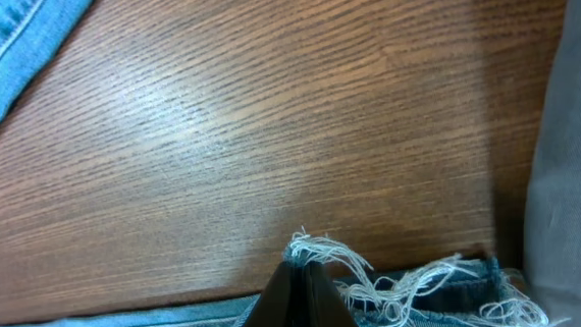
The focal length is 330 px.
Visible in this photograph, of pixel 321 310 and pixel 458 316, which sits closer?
pixel 321 310

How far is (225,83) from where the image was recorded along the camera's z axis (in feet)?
0.482

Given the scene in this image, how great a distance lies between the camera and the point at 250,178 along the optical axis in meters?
0.155

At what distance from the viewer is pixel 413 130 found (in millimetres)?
129

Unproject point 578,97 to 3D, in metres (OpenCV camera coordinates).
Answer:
(0.081, -0.019, 0.090)

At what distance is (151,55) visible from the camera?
6.06 inches

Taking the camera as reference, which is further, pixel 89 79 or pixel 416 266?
pixel 89 79

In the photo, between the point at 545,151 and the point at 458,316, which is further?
the point at 458,316

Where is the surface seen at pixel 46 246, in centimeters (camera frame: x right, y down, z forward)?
(-15.3, 5.2, 21.0)

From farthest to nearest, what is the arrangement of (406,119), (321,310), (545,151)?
(406,119)
(545,151)
(321,310)

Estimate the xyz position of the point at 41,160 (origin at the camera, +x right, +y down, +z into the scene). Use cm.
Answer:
(-14.3, -0.2, 19.2)

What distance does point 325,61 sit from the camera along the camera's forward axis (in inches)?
5.19

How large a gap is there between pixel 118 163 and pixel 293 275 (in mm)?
133

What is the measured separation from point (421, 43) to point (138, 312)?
0.209 meters

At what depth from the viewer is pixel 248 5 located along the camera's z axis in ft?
0.443

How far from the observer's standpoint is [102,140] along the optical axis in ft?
0.575

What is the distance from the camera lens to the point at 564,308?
0.372 ft

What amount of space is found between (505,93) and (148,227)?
0.178 meters

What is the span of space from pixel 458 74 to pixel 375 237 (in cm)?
7.4

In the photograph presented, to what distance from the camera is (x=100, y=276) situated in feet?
0.664

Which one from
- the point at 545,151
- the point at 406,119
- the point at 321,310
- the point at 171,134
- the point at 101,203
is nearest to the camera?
the point at 321,310

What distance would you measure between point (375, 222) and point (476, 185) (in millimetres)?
43

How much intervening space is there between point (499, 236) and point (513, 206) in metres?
0.014
